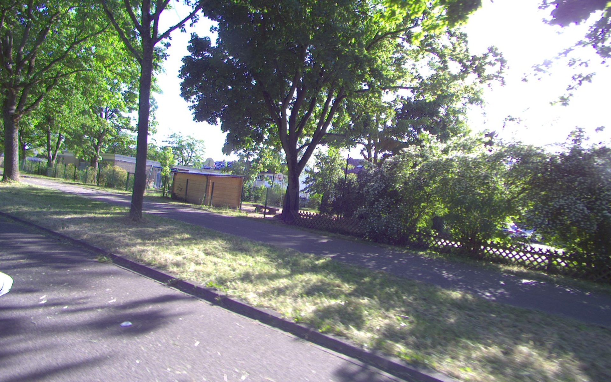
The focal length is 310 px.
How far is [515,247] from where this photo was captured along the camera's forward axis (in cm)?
951

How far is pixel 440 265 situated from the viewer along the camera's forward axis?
863cm

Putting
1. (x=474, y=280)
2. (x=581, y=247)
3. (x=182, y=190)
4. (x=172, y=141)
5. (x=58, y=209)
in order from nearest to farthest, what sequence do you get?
(x=474, y=280)
(x=581, y=247)
(x=58, y=209)
(x=182, y=190)
(x=172, y=141)

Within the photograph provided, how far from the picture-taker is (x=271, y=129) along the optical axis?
18.4 meters

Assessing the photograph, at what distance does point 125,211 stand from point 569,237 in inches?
590

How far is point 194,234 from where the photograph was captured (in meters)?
8.69

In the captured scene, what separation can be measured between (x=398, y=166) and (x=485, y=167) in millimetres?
2793

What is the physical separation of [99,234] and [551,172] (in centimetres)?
1186

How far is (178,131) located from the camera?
7792cm

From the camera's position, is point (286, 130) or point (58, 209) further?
point (286, 130)

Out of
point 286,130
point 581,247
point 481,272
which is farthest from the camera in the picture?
point 286,130

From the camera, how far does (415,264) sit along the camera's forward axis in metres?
8.38

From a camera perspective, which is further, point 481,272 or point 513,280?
point 481,272

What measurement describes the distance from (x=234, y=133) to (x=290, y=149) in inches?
152

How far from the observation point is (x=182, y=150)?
75873mm

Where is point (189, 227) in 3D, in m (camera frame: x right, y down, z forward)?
(-3.60, 0.82, 9.58)

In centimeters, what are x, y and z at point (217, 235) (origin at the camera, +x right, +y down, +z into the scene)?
(-248, 96, 870)

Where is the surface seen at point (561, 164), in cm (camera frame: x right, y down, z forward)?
(716, -94, 883)

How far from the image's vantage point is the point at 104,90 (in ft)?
55.9

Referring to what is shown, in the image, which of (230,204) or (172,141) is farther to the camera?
(172,141)

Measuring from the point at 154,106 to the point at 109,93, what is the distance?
54.6 ft

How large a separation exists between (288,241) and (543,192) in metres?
7.53

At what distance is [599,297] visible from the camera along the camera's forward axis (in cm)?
705
